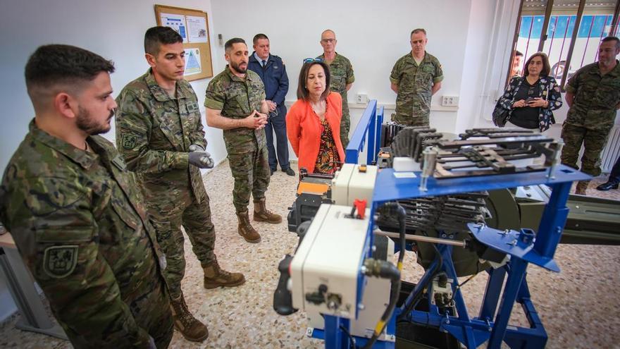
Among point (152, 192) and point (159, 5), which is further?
point (159, 5)

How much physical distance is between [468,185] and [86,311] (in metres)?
1.13

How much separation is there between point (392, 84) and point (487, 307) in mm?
2950

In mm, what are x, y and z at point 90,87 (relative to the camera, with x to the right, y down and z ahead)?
(-674, -266, 979)

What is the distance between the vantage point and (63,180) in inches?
34.7

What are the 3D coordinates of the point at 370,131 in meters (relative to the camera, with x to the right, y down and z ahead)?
(0.40, -0.28, 2.09)

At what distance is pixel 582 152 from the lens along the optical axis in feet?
12.2

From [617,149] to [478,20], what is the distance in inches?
83.7

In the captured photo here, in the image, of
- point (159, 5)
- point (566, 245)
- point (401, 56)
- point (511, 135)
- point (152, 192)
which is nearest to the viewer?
point (511, 135)

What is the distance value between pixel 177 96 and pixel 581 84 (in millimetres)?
3800

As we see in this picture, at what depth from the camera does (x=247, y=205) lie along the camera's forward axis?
2943mm

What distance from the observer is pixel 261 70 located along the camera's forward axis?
373 cm

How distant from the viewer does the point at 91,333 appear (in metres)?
0.94

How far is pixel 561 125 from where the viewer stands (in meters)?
3.68

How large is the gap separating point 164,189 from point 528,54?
421 cm

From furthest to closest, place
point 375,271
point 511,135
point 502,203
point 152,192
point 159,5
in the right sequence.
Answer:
point 159,5, point 152,192, point 502,203, point 511,135, point 375,271

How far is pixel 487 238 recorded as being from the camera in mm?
1126

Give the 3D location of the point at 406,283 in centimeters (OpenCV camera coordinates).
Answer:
(54, 61, 179)

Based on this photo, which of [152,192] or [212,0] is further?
[212,0]

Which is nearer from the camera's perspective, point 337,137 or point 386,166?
point 386,166

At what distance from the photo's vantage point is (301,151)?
2207mm

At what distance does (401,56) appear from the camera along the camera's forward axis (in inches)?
152

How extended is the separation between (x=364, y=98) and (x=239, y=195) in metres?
2.30
